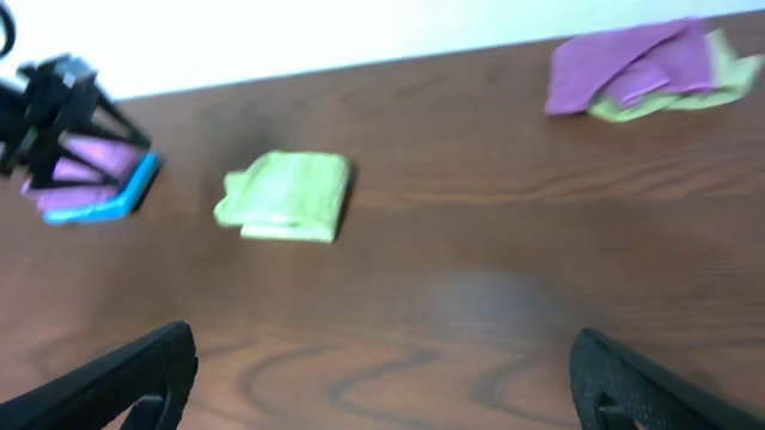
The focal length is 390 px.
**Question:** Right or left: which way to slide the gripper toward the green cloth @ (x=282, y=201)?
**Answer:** left

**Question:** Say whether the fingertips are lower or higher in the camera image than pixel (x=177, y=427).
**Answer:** Higher.

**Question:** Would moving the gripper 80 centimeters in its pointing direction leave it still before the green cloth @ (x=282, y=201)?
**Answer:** No.

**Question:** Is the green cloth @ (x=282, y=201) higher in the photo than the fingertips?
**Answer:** Yes.

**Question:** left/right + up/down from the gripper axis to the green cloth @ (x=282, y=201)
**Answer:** 12.2 centimeters left, then 11.5 centimeters down.

